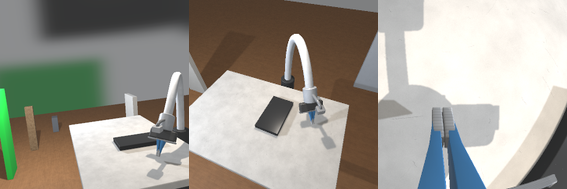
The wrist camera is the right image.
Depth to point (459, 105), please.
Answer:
Looking through the camera, point (459, 105) is about 5.4 inches away.
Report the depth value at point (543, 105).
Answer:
Along the camera's viewing axis, point (543, 105) is 6.6 inches out.
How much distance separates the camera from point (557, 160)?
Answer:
The distance from the camera to point (557, 160) is 6.0 inches.
